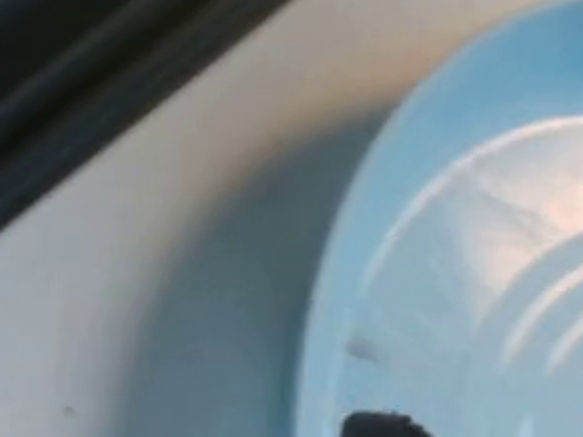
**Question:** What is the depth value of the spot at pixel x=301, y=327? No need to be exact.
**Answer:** around 19 centimeters

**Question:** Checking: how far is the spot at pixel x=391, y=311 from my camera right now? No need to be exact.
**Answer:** around 20 centimeters

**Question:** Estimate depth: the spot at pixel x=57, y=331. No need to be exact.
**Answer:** around 18 centimeters

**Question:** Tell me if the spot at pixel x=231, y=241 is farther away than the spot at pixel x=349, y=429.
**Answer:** yes

